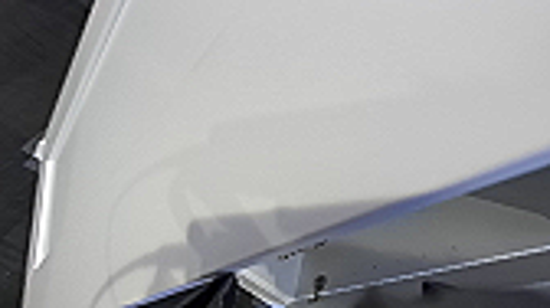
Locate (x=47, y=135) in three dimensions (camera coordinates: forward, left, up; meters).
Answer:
(0.603, 0.461, 0.053)

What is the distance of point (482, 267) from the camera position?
549 millimetres

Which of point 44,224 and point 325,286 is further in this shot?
point 325,286

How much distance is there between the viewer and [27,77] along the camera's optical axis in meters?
0.743

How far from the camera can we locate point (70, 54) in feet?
2.802

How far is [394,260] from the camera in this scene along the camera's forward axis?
2.368ft

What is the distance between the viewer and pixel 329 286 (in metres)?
0.833

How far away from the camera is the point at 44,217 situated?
50.0cm

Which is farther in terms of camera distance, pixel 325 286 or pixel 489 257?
pixel 325 286

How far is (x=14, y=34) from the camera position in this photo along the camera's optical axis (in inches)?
30.06

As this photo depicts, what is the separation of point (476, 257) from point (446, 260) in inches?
2.26

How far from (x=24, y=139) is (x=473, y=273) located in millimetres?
1004

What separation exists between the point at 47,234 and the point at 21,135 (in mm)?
357

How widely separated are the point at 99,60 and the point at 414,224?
2.494 feet

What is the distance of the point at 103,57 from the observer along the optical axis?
1.426ft

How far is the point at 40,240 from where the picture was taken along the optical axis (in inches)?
18.86

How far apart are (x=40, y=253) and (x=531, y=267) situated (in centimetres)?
80.3

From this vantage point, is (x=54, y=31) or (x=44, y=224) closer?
(x=44, y=224)

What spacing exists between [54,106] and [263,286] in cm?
75.5

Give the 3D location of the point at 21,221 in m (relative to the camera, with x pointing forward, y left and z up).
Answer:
(0.620, 0.530, -0.126)

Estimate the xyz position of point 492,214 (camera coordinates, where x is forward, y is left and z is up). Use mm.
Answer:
(608, -462, -110)
